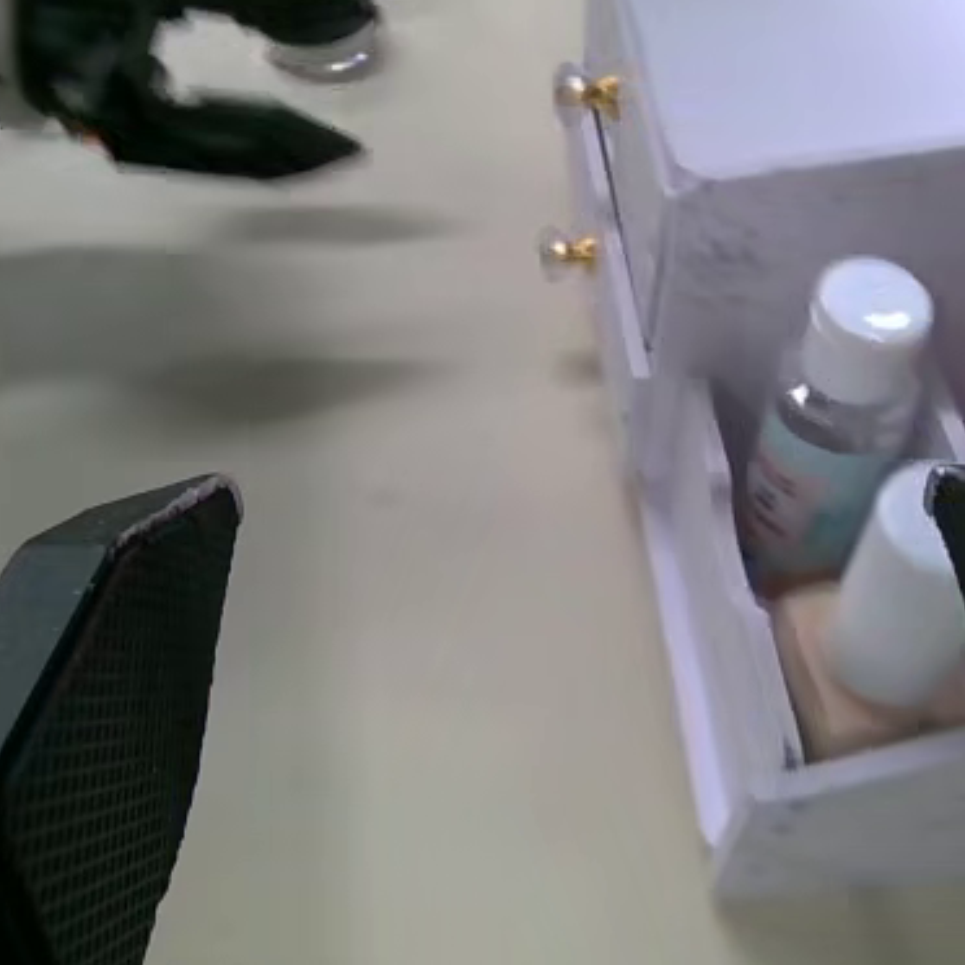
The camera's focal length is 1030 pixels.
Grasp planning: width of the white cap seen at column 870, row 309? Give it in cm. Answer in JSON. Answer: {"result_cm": 2}
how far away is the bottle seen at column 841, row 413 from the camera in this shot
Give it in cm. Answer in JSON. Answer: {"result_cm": 20}
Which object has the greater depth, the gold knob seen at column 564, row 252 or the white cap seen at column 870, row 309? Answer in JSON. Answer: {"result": "gold knob"}
